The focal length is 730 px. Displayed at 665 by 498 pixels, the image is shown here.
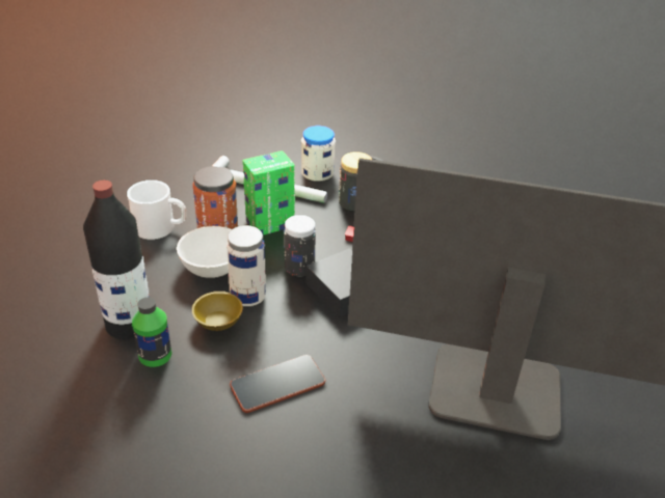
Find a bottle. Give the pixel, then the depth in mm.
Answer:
(115,260), 1233 mm

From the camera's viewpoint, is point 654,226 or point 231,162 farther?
point 231,162

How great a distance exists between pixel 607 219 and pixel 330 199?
812 mm

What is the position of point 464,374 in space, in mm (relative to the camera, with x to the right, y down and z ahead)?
(235, 222, 1293)

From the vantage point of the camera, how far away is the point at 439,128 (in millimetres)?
2018

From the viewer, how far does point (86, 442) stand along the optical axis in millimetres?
1166

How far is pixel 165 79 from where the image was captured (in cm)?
220.4

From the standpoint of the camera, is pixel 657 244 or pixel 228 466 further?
pixel 228 466

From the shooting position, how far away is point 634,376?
1.18 meters

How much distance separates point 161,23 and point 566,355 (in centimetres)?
193.6

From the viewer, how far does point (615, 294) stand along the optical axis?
1089 mm

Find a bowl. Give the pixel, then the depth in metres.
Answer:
(205, 251), 1.540 metres

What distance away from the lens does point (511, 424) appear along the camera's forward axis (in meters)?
1.21

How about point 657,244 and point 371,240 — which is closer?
point 657,244

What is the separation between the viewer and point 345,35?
2514 millimetres

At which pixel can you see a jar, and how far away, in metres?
(246,265), 1.356 metres

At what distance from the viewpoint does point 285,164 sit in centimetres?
154.1

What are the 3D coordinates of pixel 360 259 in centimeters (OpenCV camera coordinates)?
(4.4, 1.7, 116.6)

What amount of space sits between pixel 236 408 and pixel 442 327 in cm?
37.1

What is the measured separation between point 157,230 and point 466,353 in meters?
0.71
